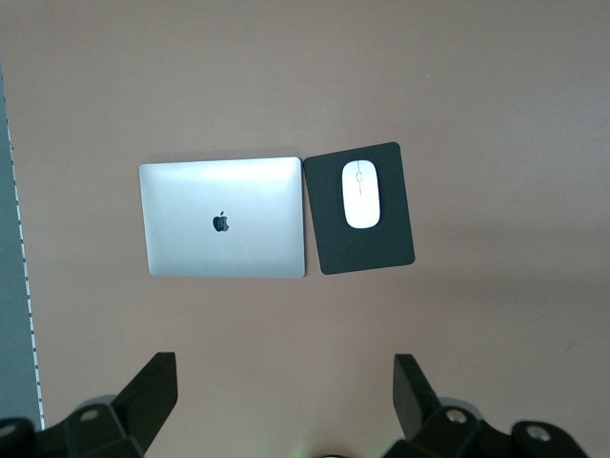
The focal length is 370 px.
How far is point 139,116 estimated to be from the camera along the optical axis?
2.195ft

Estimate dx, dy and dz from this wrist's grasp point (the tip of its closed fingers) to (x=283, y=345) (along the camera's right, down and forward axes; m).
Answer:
(-0.035, 0.149, 0.528)

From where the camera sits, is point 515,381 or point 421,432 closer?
point 421,432

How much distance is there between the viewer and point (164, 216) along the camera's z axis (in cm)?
68.4

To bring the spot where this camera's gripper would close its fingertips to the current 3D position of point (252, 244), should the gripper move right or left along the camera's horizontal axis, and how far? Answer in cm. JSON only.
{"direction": "left", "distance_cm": 9.0}

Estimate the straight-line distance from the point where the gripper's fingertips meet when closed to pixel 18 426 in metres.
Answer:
0.095

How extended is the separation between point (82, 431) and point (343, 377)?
2.089 feet

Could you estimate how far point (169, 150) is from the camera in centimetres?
67.0

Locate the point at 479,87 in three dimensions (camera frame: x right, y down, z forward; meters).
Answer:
(0.271, -0.230, 0.578)

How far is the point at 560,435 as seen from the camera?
9.5 centimetres

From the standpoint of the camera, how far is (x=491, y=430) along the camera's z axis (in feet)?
0.352

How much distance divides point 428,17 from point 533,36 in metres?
0.160

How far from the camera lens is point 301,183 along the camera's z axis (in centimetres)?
63.8

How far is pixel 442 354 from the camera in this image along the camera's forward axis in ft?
2.128

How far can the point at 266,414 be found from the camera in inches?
28.27

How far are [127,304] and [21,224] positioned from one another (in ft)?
0.893

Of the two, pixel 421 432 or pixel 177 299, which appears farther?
pixel 177 299

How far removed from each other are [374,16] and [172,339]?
26.86 inches

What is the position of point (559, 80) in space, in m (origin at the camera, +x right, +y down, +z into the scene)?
(0.384, -0.233, 0.560)

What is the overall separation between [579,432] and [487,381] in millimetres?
175

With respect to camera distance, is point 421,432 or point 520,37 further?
point 520,37

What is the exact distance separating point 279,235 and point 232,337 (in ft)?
0.734

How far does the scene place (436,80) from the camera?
0.586m

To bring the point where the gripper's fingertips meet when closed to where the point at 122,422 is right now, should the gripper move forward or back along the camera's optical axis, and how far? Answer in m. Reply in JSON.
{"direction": "back", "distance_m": 0.055}

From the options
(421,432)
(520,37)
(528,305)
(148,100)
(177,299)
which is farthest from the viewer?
(177,299)

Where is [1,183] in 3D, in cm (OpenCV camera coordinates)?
(-61.0, -9.8, 72.8)

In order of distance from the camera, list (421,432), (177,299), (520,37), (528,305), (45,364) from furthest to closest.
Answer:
1. (45,364)
2. (177,299)
3. (528,305)
4. (520,37)
5. (421,432)
